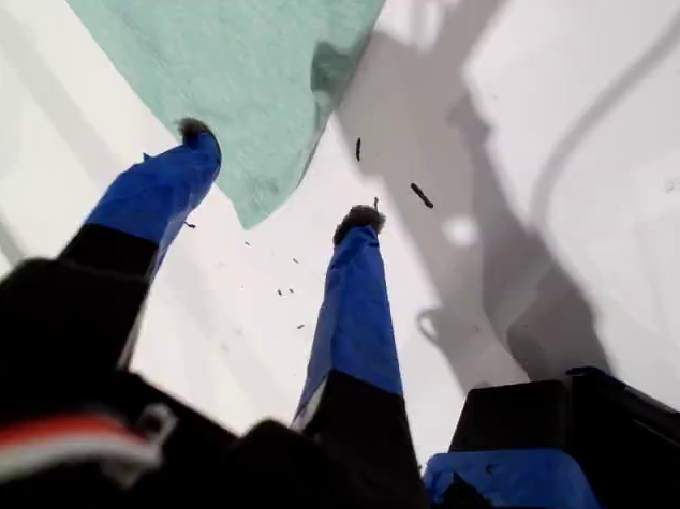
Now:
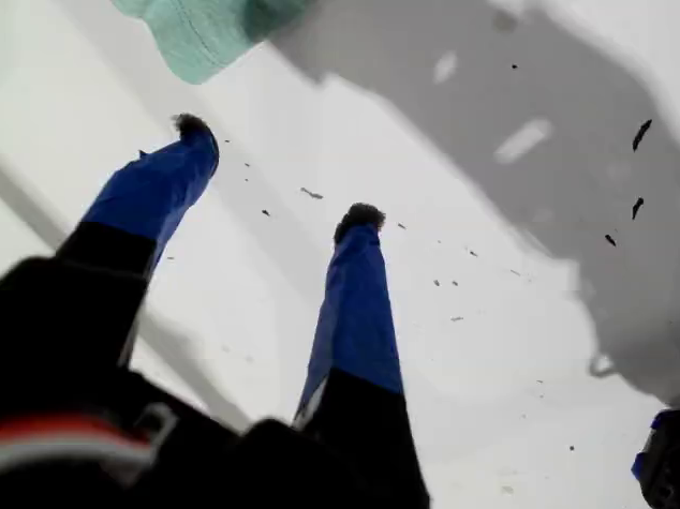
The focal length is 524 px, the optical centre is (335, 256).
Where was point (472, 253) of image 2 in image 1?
[297, 261]
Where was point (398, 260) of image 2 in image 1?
[251, 275]
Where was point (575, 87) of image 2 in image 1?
[323, 123]
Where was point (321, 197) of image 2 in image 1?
[195, 226]
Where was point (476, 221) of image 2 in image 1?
[293, 232]
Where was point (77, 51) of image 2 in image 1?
[48, 133]
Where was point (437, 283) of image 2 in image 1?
[281, 294]
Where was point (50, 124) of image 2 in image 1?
[28, 189]
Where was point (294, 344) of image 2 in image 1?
[191, 374]
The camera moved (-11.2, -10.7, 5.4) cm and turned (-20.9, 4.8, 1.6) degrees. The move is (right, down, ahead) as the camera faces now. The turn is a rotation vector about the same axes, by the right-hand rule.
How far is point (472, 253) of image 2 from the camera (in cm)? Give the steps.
Same point in image 1: (297, 261)
Lens distortion: small
Without the rotation = (297, 261) rotated by (20.9, -4.8, -1.6) degrees = (245, 62)
Parallax in x = 245 - 472 = -227 px
Pixels from centre = 245 - 335 = -90 px
Depth = (focal length * move right - pixels from centre * move ahead) / parallax = (524 * (-11.2) - (-90) * 5.4) / (-227) = (-5868.8 - (-486)) / (-227) = -5382.8 / (-227) = 23.7 cm
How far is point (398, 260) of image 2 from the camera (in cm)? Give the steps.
Same point in image 1: (251, 275)
Lens distortion: small
Without the rotation = (251, 275) rotated by (20.9, -4.8, -1.6) degrees = (197, 79)
Parallax in x = 197 - 398 = -201 px
Pixels from centre = 197 - 335 = -138 px
Depth = (focal length * move right - pixels from centre * move ahead) / parallax = (524 * (-11.2) - (-138) * 5.4) / (-201) = (-5868.8 - (-745.2)) / (-201) = -5123.6 / (-201) = 25.5 cm
